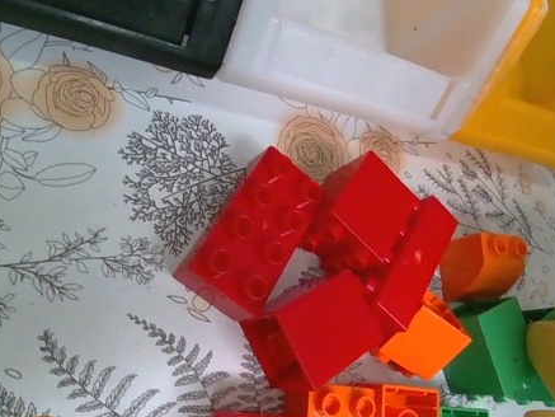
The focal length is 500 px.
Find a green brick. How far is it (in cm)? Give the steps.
Pixel: (494, 368)
Edges: (497, 400), (507, 299)
Apparent span = sqrt((507 - 497)^2 + (400 - 299)^2) = 101 px
Physical span ≈ 4.8 cm
Distance = focal length * physical span / apparent span = 500 * 4.8 / 101 = 23.8 cm
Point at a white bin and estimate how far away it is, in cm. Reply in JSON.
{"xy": [395, 41], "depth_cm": 26.8}
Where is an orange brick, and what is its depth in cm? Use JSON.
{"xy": [483, 263], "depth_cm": 23.9}
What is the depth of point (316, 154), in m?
0.236
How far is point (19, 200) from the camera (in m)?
0.168
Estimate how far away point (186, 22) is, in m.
0.170
